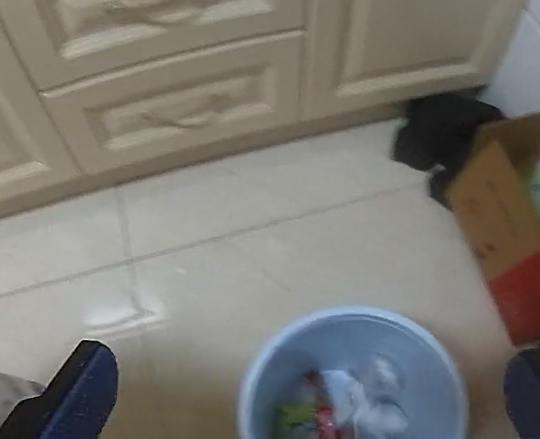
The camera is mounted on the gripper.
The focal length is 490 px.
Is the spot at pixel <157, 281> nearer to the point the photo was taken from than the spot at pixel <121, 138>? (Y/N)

N.

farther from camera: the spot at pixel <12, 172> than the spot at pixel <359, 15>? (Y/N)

Y.

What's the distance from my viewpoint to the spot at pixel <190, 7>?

Approximately 41.3cm.

